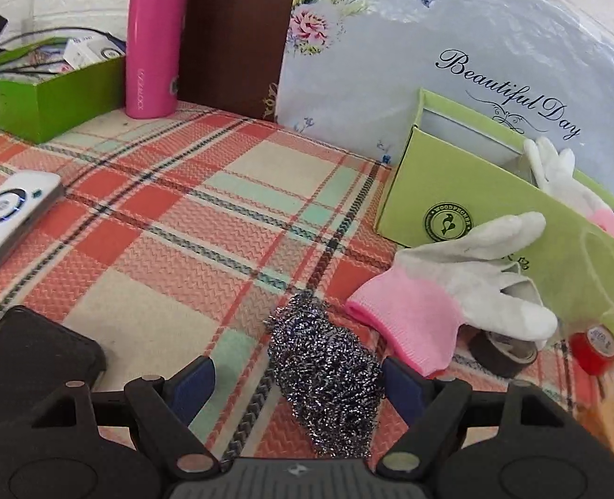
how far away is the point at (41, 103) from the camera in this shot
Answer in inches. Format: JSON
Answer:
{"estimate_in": 10}
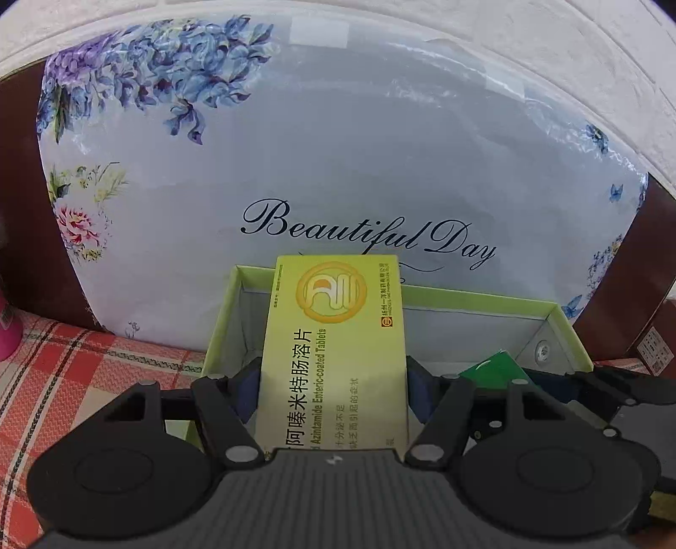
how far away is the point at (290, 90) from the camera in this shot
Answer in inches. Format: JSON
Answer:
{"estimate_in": 5}
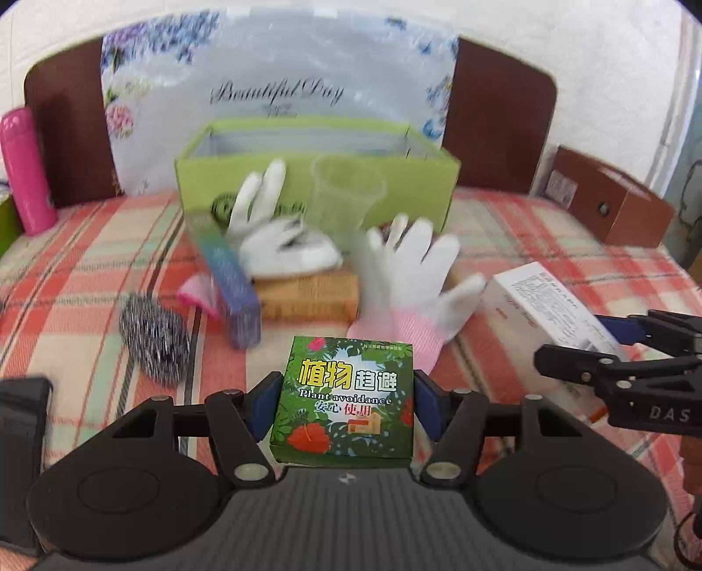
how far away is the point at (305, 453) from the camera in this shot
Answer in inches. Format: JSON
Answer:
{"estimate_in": 4}
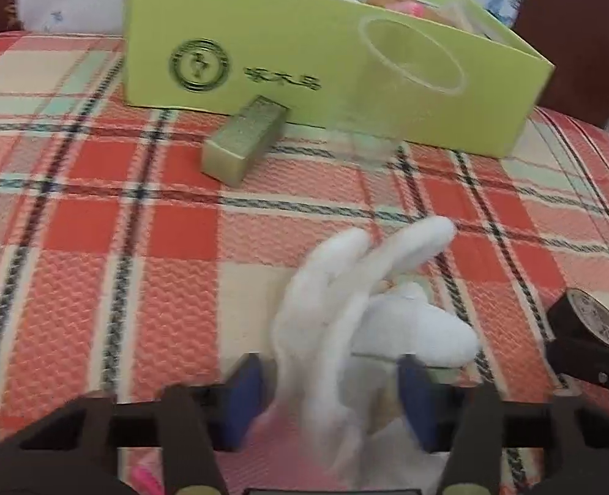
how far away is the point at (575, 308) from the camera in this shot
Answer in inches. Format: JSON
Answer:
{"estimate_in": 8}
